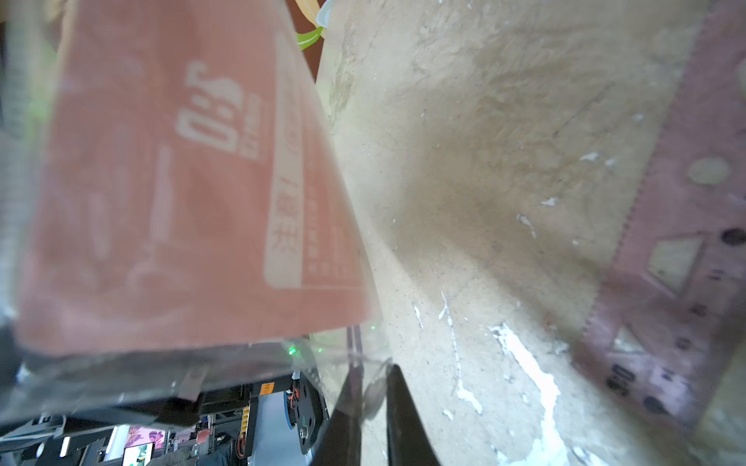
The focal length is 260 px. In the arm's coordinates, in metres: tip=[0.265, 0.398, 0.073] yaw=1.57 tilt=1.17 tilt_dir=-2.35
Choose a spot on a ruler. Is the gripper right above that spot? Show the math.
Ruler: at (666, 321)
Where the gripper would land: (489, 362)
Gap right in the image ~ 0.064 m
Gap up in the image ~ 0.022 m
Image right, in the arm's axes = (cos(yaw), sin(yaw)) = (cos(1.57), sin(1.57)) = (0.001, 1.000)
Image up, in the arm's axes = (-sin(yaw), cos(yaw)) = (-1.000, 0.001)
Move = gap right * image right + gap up * image up = 0.064 * (0.001, 1.000) + 0.022 * (-1.000, 0.001) = (-0.022, 0.064) m
New position = tip + move = (0.265, 0.398) + (-0.022, 0.064) = (0.243, 0.462) m
Length of the move = sqrt((-0.022)**2 + 0.064**2) = 0.068 m
Lined up (within 0.02 m)? 0.068 >= 0.02, so no
